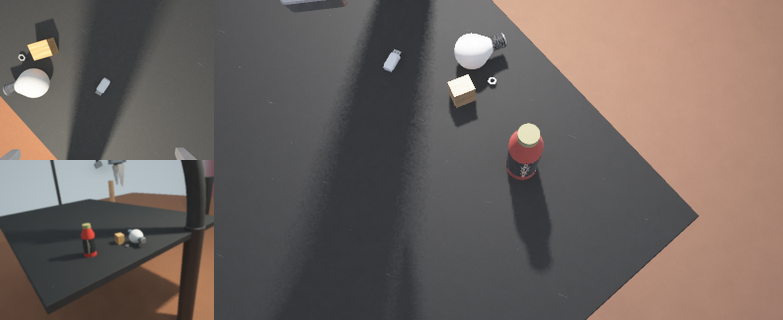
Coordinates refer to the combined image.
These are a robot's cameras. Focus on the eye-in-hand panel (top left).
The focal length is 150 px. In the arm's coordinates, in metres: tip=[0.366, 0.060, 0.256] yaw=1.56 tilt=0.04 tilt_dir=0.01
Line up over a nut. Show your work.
Nut: pixel (20, 58)
Spot straight below the gripper: (104, 64)
Offset right in the image ≈ -0.175 m
Offset up in the image ≈ 0.018 m
Image right, in the arm's axes = (cos(yaw), sin(yaw)) = (cos(1.56), sin(1.56)) = (0.011, 1.000)
Image up, in the arm's axes = (-sin(yaw), cos(yaw)) = (-1.000, 0.011)
Move = offset right × image right + offset up × image up = -0.175 × (0.011, 1.000) + 0.018 × (-1.000, 0.011) = (-0.020, -0.175) m
Target = tip + move = (0.366, 0.060) + (-0.020, -0.175) = (0.346, -0.115) m
Distance to move = √((-0.020)² + (-0.175)²) = 0.176 m
Lined up before moving (within 0.02 m)? 0.176 ≥ 0.02, so no
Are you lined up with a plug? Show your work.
Plug: pixel (102, 86)
Spot straight below the gripper: (104, 64)
Offset right in the image ≈ -0.006 m
Offset up in the image ≈ -0.047 m
Image right, in the arm's axes = (cos(yaw), sin(yaw)) = (cos(1.56), sin(1.56)) = (0.011, 1.000)
Image up, in the arm's axes = (-sin(yaw), cos(yaw)) = (-1.000, 0.011)
Move = offset right × image right + offset up × image up = -0.006 × (0.011, 1.000) + (-0.047) × (-1.000, 0.011) = (0.047, -0.007) m
Target = tip + move = (0.366, 0.060) + (0.047, -0.007) = (0.413, 0.053) m
Distance to move = √(0.047² + (-0.007)²) = 0.048 m
Lined up (within 0.02 m)? 0.048 ≥ 0.02, so no
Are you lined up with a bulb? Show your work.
Bulb: pixel (29, 84)
Spot straight below the gripper: (104, 64)
Offset right in the image ≈ -0.139 m
Offset up in the image ≈ -0.019 m
Image right, in the arm's axes = (cos(yaw), sin(yaw)) = (cos(1.56), sin(1.56)) = (0.011, 1.000)
Image up, in the arm's axes = (-sin(yaw), cos(yaw)) = (-1.000, 0.011)
Move = offset right × image right + offset up × image up = -0.139 × (0.011, 1.000) + (-0.019) × (-1.000, 0.011) = (0.017, -0.139) m
Target = tip + move = (0.366, 0.060) + (0.017, -0.139) = (0.383, -0.079) m
Distance to move = √(0.017² + (-0.139)²) = 0.140 m
Lined up (within 0.02 m)? 0.140 ≥ 0.02, so no
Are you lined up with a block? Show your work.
Block: pixel (43, 48)
Spot straight below the gripper: (104, 64)
Offset right in the image ≈ -0.109 m
Offset up in the image ≈ 0.042 m
Image right, in the arm's axes = (cos(yaw), sin(yaw)) = (cos(1.56), sin(1.56)) = (0.011, 1.000)
Image up, in the arm's axes = (-sin(yaw), cos(yaw)) = (-1.000, 0.011)
Move = offset right × image right + offset up × image up = -0.109 × (0.011, 1.000) + 0.042 × (-1.000, 0.011) = (-0.043, -0.109) m
Target = tip + move = (0.366, 0.060) + (-0.043, -0.109) = (0.323, -0.049) m
Distance to move = √((-0.043)² + (-0.109)²) = 0.117 m
Lined up (within 0.02 m)? 0.117 ≥ 0.02, so no
